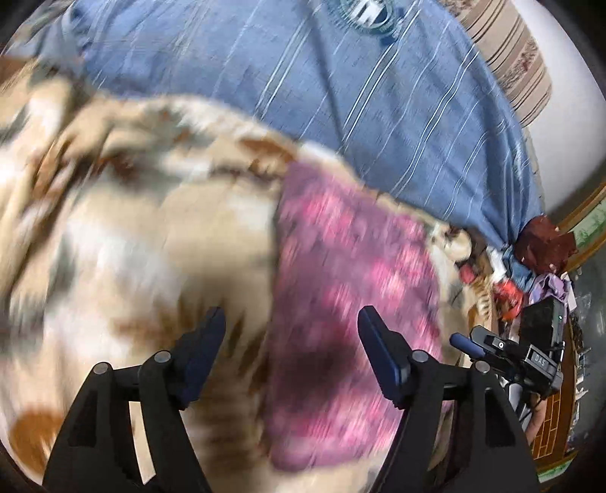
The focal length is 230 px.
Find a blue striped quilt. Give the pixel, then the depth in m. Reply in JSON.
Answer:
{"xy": [360, 94], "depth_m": 0.302}

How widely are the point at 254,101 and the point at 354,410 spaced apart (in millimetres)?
382

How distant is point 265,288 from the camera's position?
0.210 meters

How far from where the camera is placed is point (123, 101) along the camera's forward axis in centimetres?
19.8

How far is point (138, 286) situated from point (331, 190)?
0.188m

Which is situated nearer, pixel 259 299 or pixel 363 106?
pixel 259 299

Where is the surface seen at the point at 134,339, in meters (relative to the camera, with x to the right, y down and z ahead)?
(-0.114, 0.066, 0.131)

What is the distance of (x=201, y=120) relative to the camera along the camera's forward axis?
25.4 cm

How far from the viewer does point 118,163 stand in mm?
173

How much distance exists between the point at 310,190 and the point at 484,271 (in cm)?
61.0

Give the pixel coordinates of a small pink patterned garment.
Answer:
(341,273)

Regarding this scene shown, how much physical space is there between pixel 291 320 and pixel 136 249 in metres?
0.131

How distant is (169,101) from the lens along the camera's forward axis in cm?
24.3

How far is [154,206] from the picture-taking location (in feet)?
0.554

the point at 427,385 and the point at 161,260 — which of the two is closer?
the point at 427,385

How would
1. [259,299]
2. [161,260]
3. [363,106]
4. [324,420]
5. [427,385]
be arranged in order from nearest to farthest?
1. [427,385]
2. [324,420]
3. [161,260]
4. [259,299]
5. [363,106]

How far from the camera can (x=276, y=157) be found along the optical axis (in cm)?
30.0

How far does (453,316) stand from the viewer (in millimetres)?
345

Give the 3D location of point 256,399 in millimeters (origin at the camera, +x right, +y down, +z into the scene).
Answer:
(-29, 120, 156)
